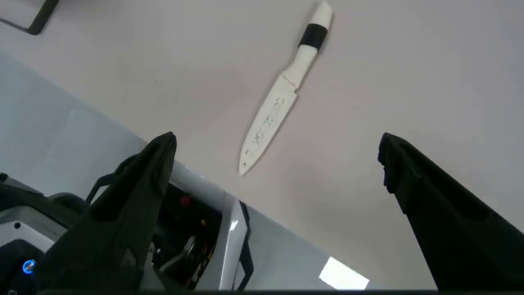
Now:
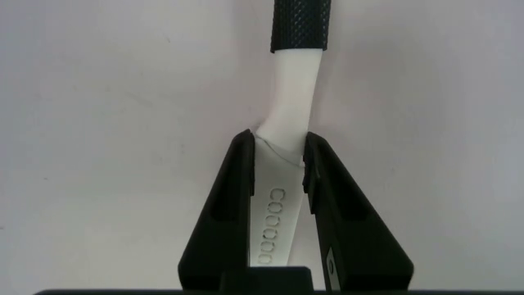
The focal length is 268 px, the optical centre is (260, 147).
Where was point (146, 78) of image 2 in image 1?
[238, 27]
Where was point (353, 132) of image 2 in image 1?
[340, 71]
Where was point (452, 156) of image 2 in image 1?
[400, 97]
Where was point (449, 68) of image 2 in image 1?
[399, 46]
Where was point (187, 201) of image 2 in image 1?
[242, 94]
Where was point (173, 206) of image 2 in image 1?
[234, 95]
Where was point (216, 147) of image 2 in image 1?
[264, 67]
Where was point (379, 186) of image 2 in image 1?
[353, 107]
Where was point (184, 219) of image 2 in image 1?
[238, 104]
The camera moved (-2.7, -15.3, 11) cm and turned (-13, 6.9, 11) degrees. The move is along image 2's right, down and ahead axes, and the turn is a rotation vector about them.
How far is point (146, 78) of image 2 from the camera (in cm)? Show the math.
Match in image 1: (238, 27)
Lens distortion: small
Without the rotation = (238, 27) rotated by (13, -6.9, -11) degrees = (166, -48)
Parallax in y = -48 - 78 = -126 px
Pixels from centre = -48 - 147 = -195 px
Depth = (focal length × move down - pixels from centre × move ahead) / parallax = (268 × (-15.3) - (-195) × 11) / (-126) = (-4100.4 - (-2145)) / (-126) = -1955.4 / (-126) = 15.5 cm
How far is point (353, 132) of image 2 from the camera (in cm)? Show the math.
Match in image 1: (340, 71)
Lens distortion: small
Without the rotation = (340, 71) rotated by (13, -6.9, -11) degrees = (289, -10)
Parallax in y = -10 - 132 = -142 px
Pixels from centre = -10 - 147 = -157 px
Depth = (focal length × move down - pixels from centre × move ahead) / parallax = (268 × (-15.3) - (-157) × 11) / (-142) = (-4100.4 - (-1727)) / (-142) = -2373.4 / (-142) = 16.7 cm
